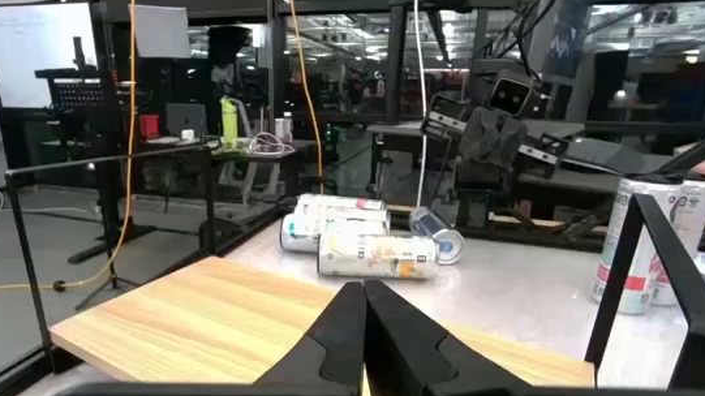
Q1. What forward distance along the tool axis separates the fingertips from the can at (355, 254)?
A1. 40.4cm

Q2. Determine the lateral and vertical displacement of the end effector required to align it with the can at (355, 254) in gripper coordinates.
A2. 3.5cm to the right, 16.8cm down

